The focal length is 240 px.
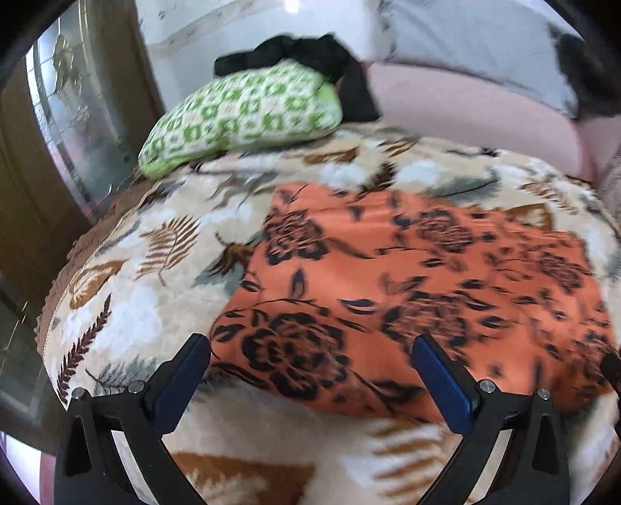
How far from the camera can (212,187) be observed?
1.358 feet

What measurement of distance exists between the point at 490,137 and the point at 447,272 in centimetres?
45.2

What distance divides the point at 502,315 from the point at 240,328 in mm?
216

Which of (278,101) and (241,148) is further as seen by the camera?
(241,148)

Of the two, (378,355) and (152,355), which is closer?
(378,355)

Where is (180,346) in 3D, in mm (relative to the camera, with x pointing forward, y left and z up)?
(199, 126, -78)

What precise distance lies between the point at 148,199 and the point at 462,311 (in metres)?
0.622

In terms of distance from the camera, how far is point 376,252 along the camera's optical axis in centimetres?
22.6

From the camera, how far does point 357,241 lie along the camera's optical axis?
0.777ft

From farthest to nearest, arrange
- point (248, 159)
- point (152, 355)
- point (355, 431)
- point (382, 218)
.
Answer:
point (248, 159)
point (382, 218)
point (152, 355)
point (355, 431)

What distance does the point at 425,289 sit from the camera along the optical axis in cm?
18.9

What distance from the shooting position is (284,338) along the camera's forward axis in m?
0.162

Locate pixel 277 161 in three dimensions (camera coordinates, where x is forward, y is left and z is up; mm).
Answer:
(394, 57, 188)

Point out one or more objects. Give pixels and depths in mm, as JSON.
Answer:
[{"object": "leaf-print blanket", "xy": [128, 280], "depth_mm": 274}]

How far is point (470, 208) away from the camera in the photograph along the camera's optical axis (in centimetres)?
26.3

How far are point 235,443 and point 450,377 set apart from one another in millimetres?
161

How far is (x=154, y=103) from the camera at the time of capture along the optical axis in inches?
29.06

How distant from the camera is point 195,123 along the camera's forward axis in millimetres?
407
